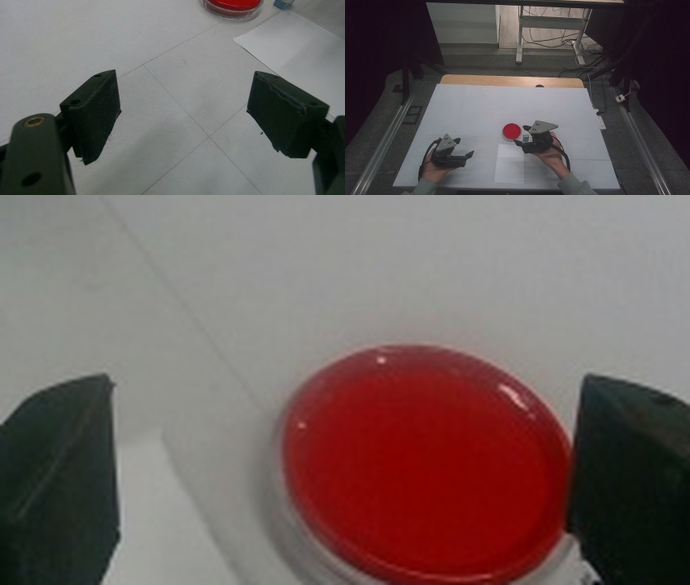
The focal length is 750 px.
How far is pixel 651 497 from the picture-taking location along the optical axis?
8.8 centimetres

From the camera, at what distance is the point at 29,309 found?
236 millimetres

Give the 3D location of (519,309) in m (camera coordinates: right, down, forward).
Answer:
(0.058, -0.027, 0.258)

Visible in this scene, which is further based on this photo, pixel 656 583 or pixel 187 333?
pixel 187 333

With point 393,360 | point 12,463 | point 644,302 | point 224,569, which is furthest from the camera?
point 644,302

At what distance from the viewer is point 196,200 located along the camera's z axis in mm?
283

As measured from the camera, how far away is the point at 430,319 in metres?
0.251

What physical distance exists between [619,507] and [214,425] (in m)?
0.138

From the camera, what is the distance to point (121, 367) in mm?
223

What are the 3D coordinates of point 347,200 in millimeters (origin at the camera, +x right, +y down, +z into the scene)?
(1, -74, 291)

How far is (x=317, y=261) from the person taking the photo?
26.5cm

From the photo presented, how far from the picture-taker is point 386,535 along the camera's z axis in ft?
0.592

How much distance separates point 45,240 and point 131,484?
0.368 feet

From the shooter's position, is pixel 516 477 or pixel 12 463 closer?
pixel 12 463

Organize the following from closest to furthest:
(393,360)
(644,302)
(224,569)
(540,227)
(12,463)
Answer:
(12,463) → (224,569) → (393,360) → (644,302) → (540,227)

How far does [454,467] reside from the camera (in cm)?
19.6

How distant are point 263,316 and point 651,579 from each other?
174 millimetres

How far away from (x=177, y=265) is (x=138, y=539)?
0.108 metres

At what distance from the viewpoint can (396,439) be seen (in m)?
0.200

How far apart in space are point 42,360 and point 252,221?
0.097 metres

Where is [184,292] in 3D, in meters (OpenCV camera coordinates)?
(-0.055, -0.033, 0.248)

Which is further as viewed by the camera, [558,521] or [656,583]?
[558,521]

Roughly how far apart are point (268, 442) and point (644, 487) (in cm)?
13.3
